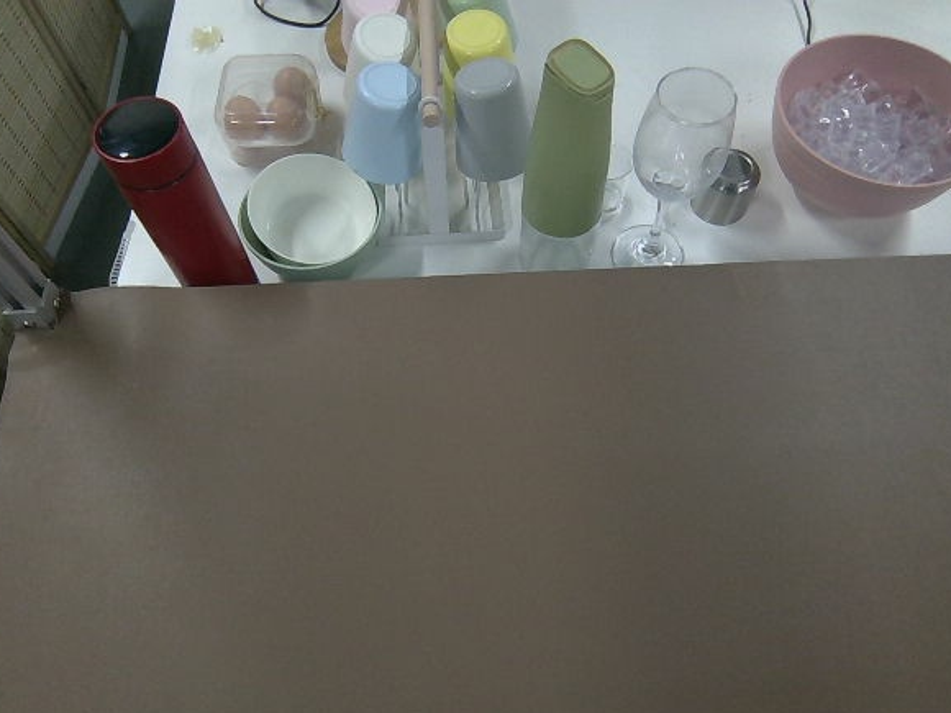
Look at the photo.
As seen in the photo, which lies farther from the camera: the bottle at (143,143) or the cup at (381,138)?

The cup

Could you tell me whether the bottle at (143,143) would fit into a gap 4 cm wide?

No

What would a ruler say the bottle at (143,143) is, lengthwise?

15.4 cm

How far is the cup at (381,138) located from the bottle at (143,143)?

19.7 cm

